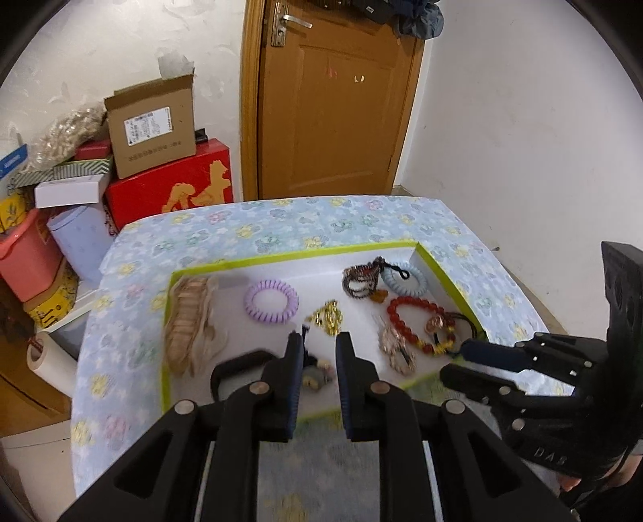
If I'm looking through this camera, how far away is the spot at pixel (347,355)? 9.9 cm
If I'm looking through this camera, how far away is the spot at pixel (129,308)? 21.0 cm
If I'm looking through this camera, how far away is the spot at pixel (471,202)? 105.9 cm
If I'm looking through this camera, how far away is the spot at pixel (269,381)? 8.3 cm
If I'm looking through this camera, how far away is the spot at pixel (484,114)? 77.7 cm
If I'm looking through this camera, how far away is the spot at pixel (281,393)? 7.6 cm
